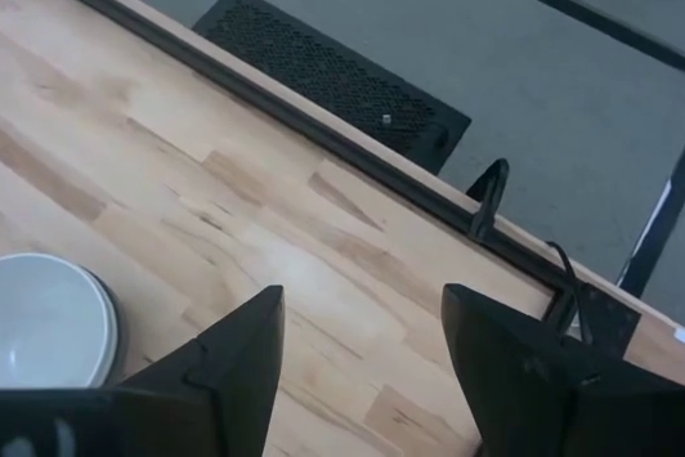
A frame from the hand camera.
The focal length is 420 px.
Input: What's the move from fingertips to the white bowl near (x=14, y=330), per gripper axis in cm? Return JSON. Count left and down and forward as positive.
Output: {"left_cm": 27.8, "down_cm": 15.3, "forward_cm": 20.7}
